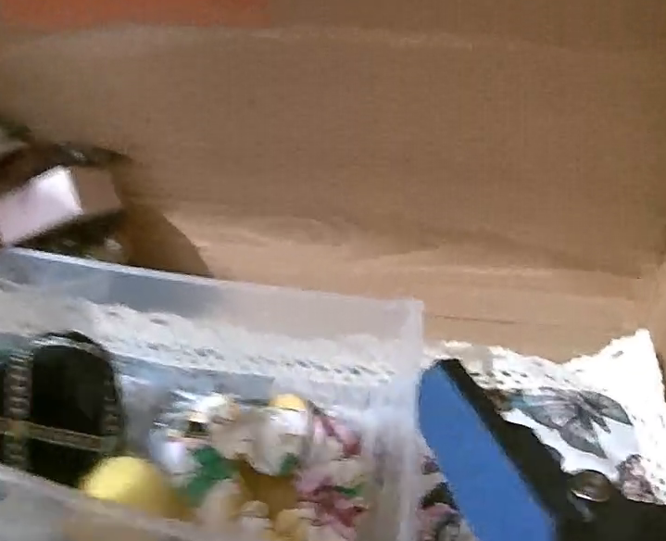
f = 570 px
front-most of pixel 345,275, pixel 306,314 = pixel 306,314
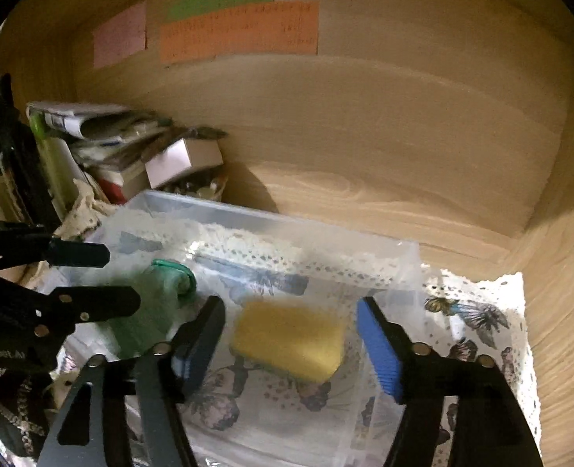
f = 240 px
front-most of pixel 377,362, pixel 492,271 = pixel 377,362
